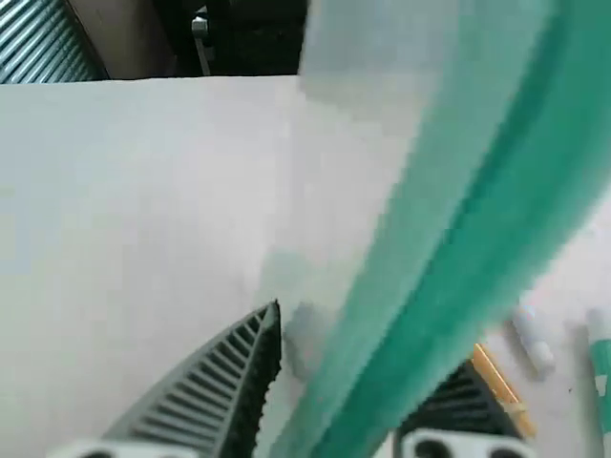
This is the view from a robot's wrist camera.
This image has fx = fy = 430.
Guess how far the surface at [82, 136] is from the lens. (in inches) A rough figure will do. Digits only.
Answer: 14
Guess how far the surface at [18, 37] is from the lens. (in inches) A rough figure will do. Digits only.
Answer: 27
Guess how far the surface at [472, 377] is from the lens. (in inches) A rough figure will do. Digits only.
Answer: 4
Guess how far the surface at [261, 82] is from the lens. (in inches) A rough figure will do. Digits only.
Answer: 16
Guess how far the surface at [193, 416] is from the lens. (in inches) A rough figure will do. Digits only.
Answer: 3
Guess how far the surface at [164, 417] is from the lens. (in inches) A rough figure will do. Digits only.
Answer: 3
